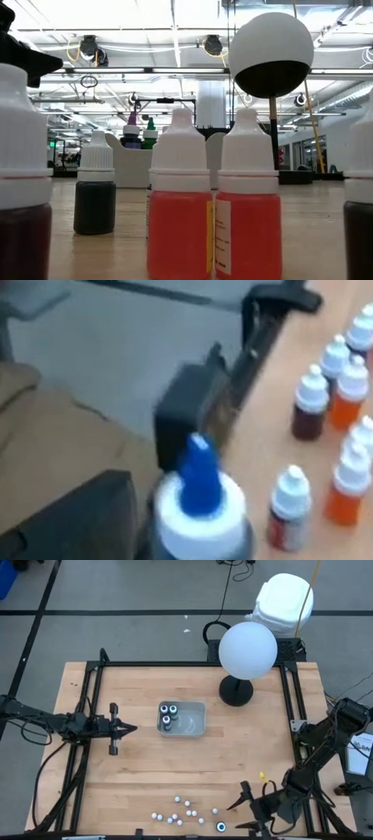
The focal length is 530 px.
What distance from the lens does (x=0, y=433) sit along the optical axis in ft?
1.948

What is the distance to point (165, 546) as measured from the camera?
0.166 meters

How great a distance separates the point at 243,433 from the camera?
0.321 meters

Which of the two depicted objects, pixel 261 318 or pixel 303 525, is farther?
pixel 261 318

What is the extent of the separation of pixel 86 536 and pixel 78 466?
0.508 meters

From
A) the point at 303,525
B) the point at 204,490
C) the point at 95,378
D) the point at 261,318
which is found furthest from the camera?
the point at 95,378

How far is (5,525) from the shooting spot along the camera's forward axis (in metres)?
0.538

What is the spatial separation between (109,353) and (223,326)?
40.5cm

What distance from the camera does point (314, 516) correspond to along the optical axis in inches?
10.79

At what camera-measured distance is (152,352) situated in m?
1.720

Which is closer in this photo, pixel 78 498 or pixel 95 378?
pixel 78 498

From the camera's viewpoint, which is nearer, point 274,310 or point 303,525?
point 303,525

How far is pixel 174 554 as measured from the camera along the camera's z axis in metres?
0.164

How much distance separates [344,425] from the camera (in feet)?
1.038

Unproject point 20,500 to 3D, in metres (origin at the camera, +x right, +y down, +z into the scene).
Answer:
(-0.168, 0.082, 0.552)

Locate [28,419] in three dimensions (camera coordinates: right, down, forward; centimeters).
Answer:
(-18.1, -0.2, 61.9)

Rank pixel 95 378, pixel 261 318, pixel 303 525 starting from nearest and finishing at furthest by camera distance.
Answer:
pixel 303 525 → pixel 261 318 → pixel 95 378

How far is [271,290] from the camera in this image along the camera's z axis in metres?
0.431

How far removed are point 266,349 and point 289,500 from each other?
17.4cm

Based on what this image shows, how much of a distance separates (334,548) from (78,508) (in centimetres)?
20.4

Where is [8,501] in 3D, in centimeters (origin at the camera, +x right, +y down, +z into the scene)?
(-17.9, 8.3, 55.0)

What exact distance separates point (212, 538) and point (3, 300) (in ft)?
2.020

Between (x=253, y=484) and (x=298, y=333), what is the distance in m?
0.157
